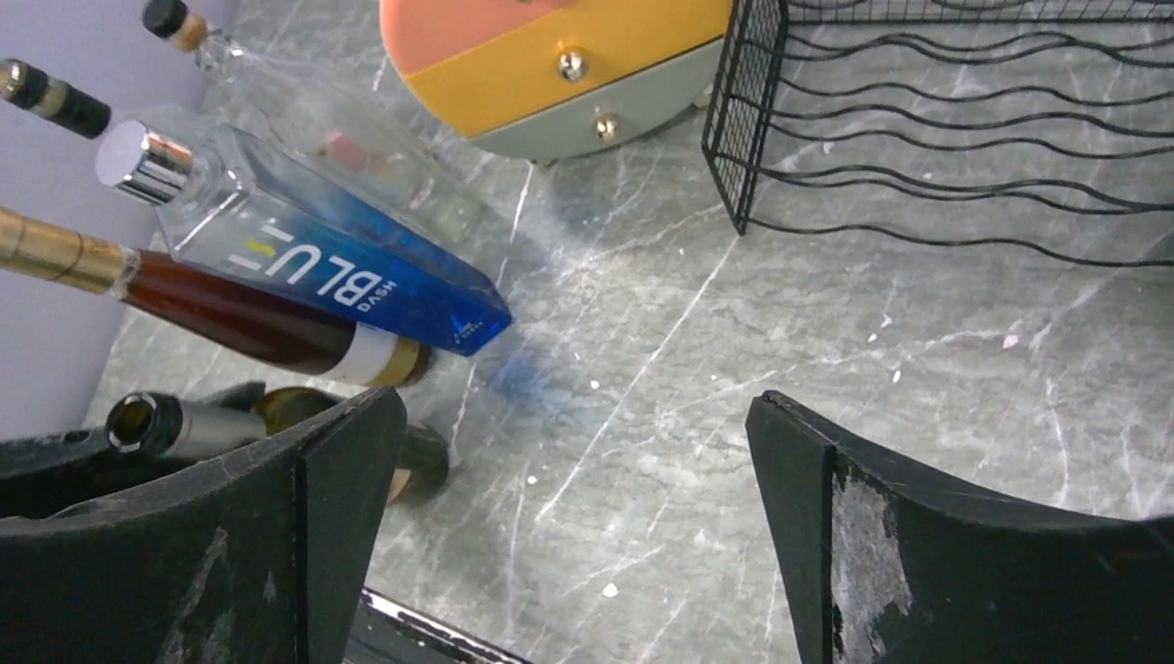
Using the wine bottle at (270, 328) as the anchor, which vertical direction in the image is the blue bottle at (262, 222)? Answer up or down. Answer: up
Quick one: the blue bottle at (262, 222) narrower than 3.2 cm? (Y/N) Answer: N
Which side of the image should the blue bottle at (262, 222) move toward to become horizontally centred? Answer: right
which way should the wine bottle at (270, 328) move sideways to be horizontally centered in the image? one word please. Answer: right
